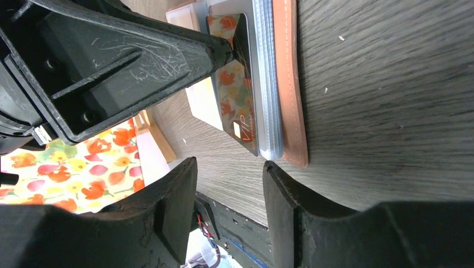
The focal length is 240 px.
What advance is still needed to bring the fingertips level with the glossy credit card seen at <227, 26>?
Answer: 0.057m ahead.
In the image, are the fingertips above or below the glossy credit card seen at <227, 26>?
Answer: In the image, the fingertips are below the glossy credit card seen at <227, 26>.
